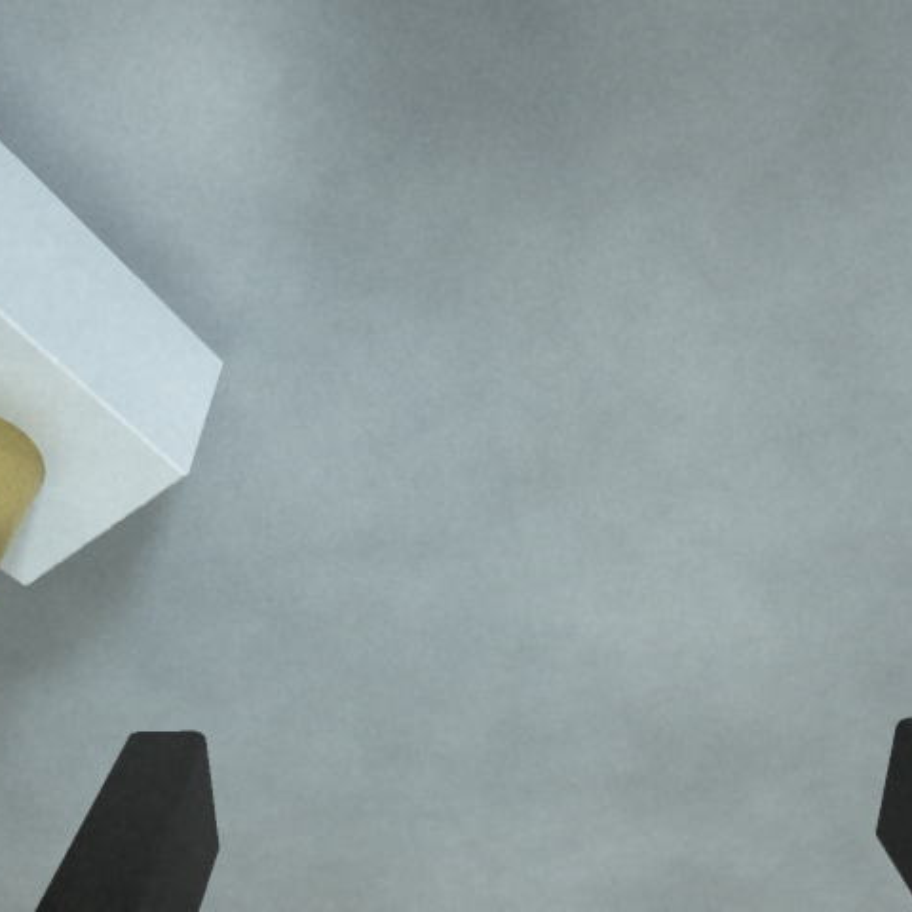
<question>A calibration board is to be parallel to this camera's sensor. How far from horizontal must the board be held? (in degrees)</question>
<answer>34 deg</answer>
